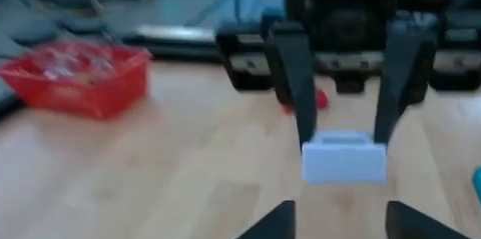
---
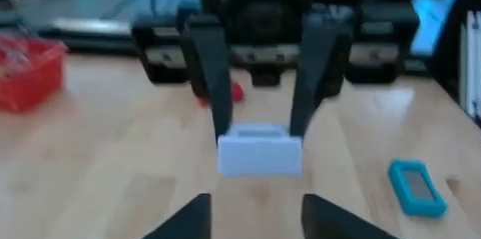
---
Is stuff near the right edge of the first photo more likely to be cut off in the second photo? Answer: no
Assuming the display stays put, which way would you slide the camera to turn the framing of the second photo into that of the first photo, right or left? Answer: left
